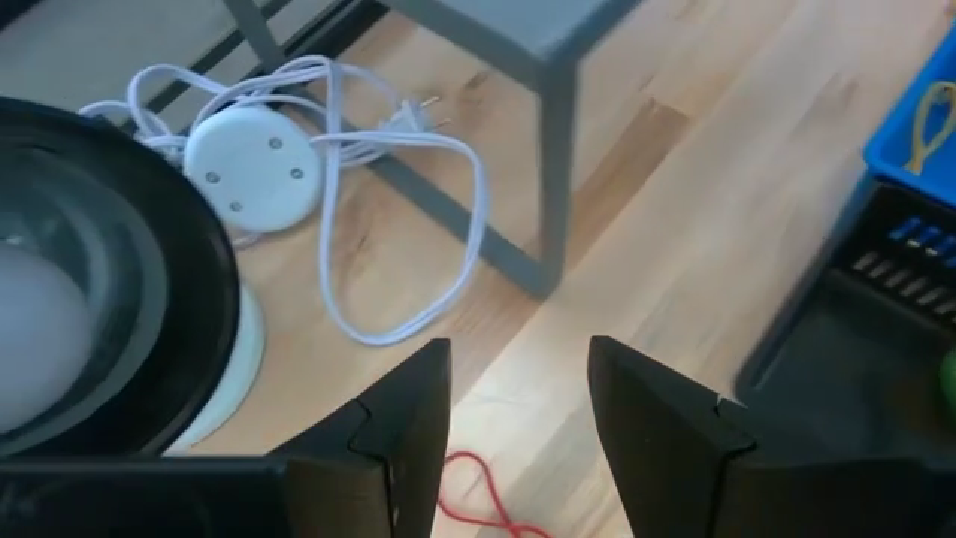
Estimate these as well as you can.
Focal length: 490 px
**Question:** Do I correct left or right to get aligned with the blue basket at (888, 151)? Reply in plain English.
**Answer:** With respect to the fingers, the blue basket at (888, 151) is located on the right.

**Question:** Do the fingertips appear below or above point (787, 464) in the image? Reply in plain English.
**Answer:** In the image, the fingertips are above point (787, 464).

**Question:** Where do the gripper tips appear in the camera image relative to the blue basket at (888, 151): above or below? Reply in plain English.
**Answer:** In the camera image, the gripper tips are below the blue basket at (888, 151).

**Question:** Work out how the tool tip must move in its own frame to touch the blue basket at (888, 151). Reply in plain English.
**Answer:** In the end effector's own frame, reaching the blue basket at (888, 151) takes a move of 156 millimetres right, 35 millimetres up and 106 millimetres forward.

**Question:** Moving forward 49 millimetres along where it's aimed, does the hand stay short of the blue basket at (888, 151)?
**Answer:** yep

